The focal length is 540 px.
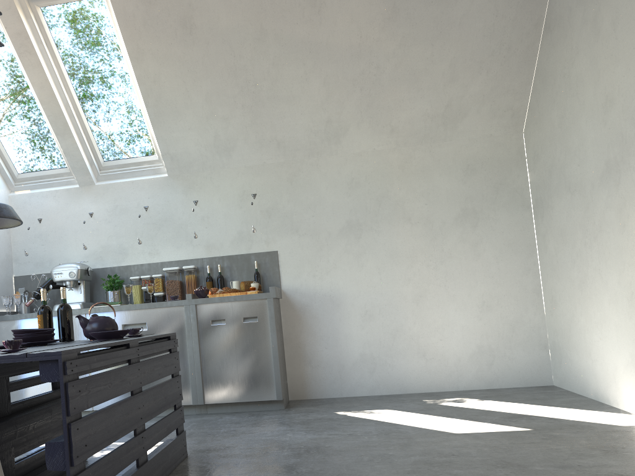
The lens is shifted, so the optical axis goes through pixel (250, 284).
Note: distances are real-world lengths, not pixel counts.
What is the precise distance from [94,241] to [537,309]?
4.39 m

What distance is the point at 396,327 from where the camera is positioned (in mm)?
5187

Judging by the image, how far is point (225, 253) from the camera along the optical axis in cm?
547

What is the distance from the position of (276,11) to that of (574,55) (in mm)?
2265

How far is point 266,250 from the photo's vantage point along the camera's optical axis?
17.7 ft

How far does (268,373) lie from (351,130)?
2421 mm

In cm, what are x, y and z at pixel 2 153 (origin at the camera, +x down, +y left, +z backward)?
(-137, 258, -566)

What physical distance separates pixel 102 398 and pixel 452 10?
4091 mm

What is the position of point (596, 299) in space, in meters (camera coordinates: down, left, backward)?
(0.11, -2.55, -3.99)

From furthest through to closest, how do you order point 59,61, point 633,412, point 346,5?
point 59,61, point 346,5, point 633,412

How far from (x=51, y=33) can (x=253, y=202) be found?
236 centimetres

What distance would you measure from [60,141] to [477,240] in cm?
414

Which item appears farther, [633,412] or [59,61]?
[59,61]

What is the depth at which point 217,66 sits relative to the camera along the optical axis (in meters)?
4.77

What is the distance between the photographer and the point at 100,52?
491 cm

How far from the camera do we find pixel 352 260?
5.28 meters

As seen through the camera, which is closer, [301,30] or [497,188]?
[301,30]

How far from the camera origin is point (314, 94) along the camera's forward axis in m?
4.92

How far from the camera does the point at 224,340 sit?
4882 mm

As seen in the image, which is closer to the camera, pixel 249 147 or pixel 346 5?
pixel 346 5

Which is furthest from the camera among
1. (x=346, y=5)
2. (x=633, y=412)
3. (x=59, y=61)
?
(x=59, y=61)

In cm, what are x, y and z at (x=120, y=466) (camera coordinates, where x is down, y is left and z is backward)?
(82, 59, -245)

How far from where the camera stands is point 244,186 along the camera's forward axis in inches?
215
